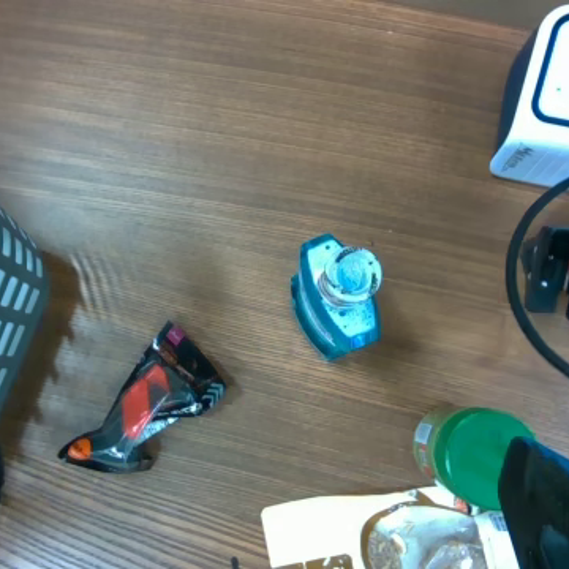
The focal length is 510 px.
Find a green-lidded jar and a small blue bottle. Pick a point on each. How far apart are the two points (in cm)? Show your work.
Green-lidded jar: pixel (463, 435), depth ≈ 34.4 cm
Small blue bottle: pixel (337, 278), depth ≈ 27.8 cm
Offset in the image plane ≈ 14.3 cm
Depth offset = 34.4 - 27.8 = 6.6 cm
Straight-line distance = √(offset in the image plane² + depth offset²) = √(14.3² + 6.6²) = 15.7 cm
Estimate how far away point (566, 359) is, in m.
0.432
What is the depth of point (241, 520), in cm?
41.8
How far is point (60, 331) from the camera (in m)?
0.458
